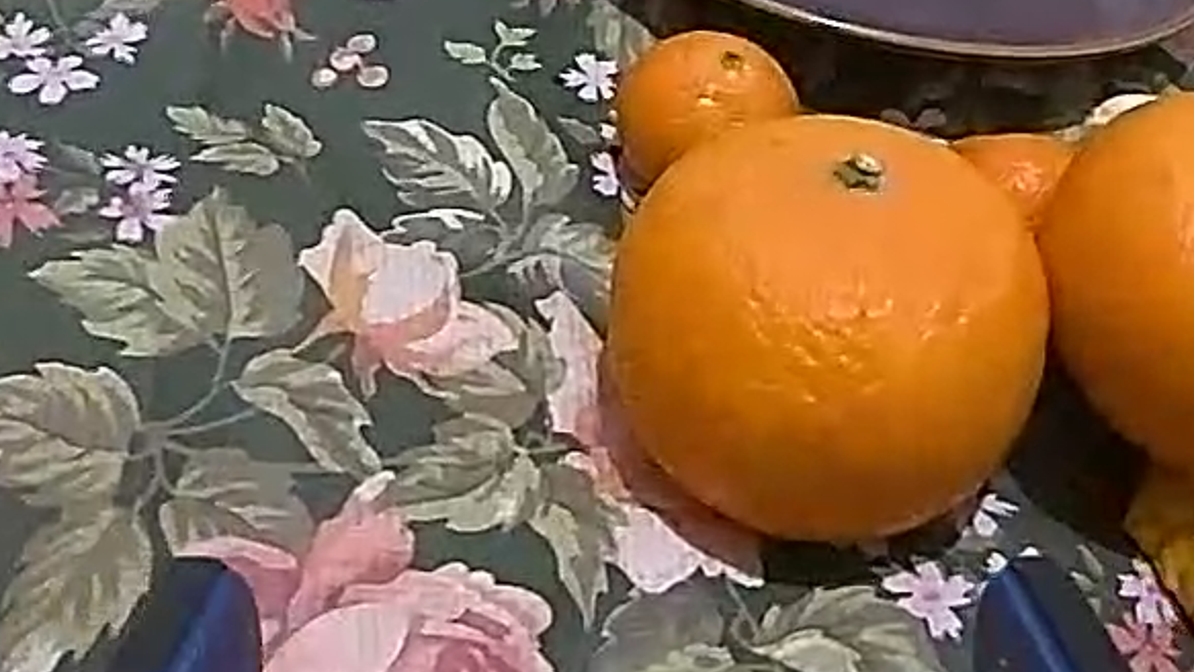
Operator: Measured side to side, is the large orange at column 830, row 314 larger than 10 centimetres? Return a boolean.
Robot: false
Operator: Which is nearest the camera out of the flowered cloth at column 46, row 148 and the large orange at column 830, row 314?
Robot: large orange
